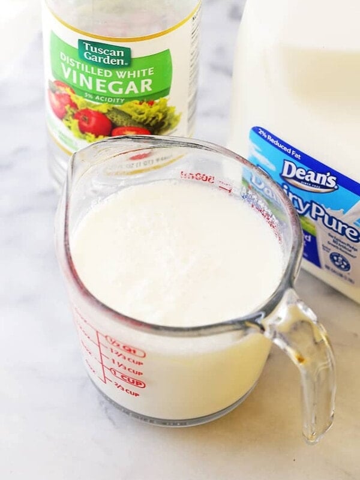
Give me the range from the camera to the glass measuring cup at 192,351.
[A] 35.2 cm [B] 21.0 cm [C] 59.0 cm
[C]
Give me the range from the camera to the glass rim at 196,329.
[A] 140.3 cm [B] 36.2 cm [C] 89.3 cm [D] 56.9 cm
[D]
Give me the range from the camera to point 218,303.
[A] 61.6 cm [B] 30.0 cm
[A]
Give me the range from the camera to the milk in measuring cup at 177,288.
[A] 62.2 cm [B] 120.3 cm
[A]
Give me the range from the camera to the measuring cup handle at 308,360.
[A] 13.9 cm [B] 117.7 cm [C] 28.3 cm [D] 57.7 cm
[D]
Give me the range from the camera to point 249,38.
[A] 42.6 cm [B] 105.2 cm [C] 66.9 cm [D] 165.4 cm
[C]
